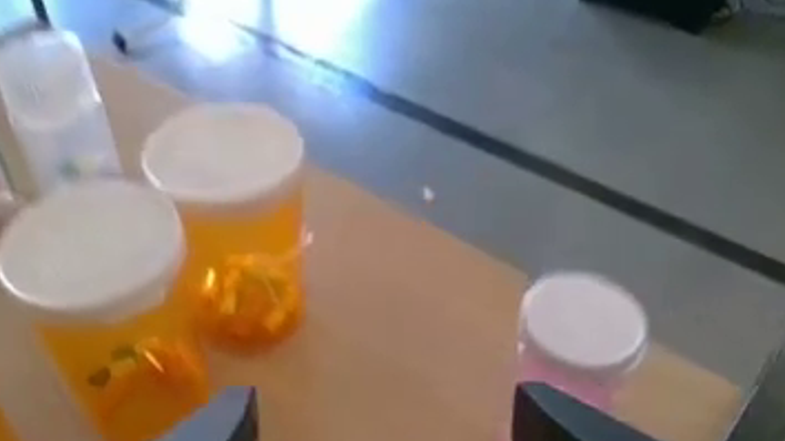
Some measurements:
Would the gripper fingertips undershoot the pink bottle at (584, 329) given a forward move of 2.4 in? no
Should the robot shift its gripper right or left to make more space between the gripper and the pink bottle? left
